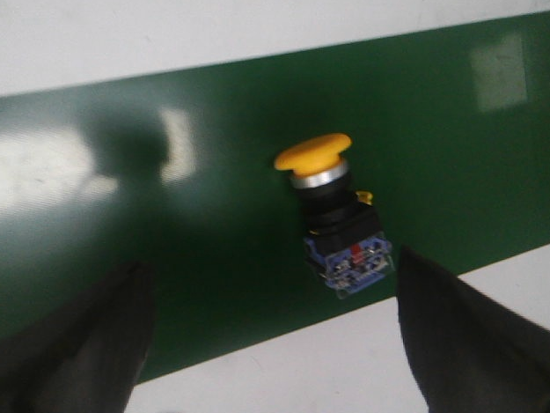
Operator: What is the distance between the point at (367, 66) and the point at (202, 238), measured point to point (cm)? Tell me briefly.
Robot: The 3D distance between the point at (367, 66) and the point at (202, 238) comes to 12.3 centimeters.
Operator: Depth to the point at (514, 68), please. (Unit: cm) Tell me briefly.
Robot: The distance from the camera to the point at (514, 68) is 25.0 centimeters.
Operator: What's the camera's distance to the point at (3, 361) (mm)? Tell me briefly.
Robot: The point at (3, 361) is at a depth of 67 millimeters.
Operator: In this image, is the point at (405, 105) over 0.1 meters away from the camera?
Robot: Yes.
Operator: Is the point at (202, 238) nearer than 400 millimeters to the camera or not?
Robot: Yes.
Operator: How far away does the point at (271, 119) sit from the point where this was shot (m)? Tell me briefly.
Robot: Relative to the camera, the point at (271, 119) sits at a depth of 0.212 meters.
